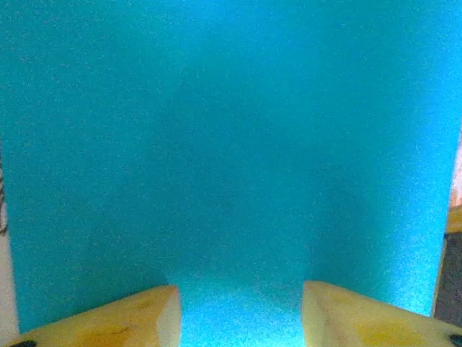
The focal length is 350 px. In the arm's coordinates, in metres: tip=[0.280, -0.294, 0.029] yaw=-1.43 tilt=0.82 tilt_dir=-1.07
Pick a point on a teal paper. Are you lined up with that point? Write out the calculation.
Teal paper: pixel (229, 129)
Where the gripper would land if lowered straight down: (233, 296)
Gap right in the picture ≈ -0.001 m
Gap up in the picture ≈ 0.046 m
Picture right, in the arm's axes = (cos(yaw), sin(yaw)) = (cos(-1.43), sin(-1.43)) = (0.140, -0.990)
Picture up, in the arm's axes = (-sin(yaw), cos(yaw)) = (0.990, 0.140)
Move = gap right * picture right + gap up * picture up = -0.001 * (0.140, -0.990) + 0.046 * (0.990, 0.140) = (0.045, 0.007) m
New position = tip + move = (0.280, -0.294) + (0.045, 0.007) = (0.325, -0.287) m
Distance to move = sqrt(0.045^2 + 0.007^2) = 0.046 m
Lined up (within 0.02 m)? 0.046 >= 0.02, so no
